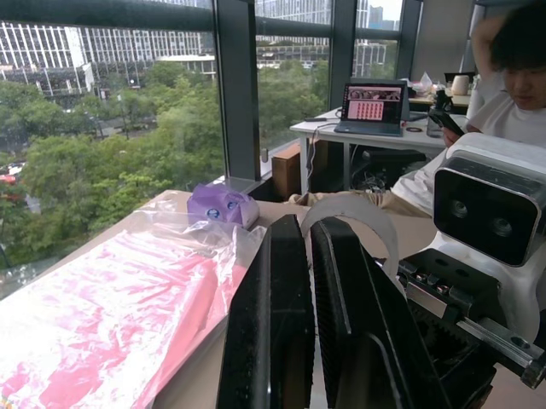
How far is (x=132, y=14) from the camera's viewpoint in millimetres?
1111

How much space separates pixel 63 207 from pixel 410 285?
1254 millimetres

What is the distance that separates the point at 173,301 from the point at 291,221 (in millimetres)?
381

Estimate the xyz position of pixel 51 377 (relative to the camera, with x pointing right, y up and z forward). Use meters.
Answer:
(-0.217, -0.167, 0.327)

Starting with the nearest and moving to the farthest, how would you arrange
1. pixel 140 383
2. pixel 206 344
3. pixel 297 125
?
pixel 140 383
pixel 206 344
pixel 297 125

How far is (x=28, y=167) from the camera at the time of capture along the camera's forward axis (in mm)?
1026

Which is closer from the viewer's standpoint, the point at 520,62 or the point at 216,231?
the point at 216,231

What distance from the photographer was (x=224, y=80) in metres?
1.46

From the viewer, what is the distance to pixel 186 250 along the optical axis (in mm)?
534

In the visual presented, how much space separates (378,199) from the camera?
103.4 cm

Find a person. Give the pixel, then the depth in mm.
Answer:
(512,77), 891 mm

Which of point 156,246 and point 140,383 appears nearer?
point 140,383

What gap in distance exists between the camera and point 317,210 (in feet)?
0.37

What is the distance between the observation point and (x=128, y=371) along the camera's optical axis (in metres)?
0.33

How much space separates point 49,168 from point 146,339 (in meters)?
0.95

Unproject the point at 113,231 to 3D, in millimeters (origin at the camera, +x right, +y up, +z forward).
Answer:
(-280, -43, 592)

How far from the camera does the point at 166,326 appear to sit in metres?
0.39

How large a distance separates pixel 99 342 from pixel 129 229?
25.8cm
